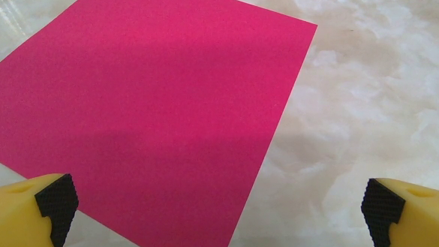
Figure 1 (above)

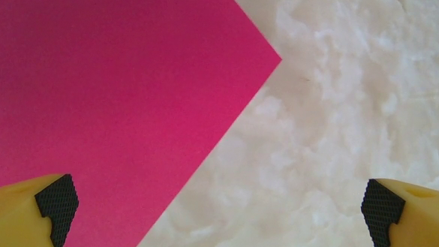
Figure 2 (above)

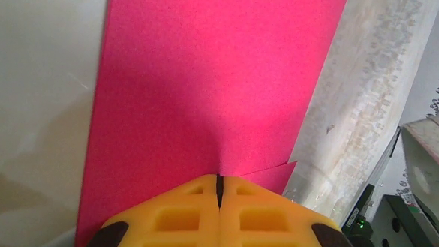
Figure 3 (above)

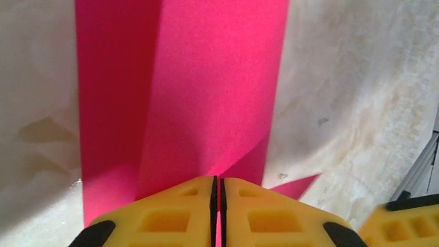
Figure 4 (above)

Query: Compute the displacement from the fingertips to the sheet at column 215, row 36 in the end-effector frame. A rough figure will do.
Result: 0 cm to the left / 4 cm up / 5 cm forward
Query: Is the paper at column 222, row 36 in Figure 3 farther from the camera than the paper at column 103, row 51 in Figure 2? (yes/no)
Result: no
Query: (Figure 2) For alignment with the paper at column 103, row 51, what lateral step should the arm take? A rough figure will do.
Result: 6 cm to the left
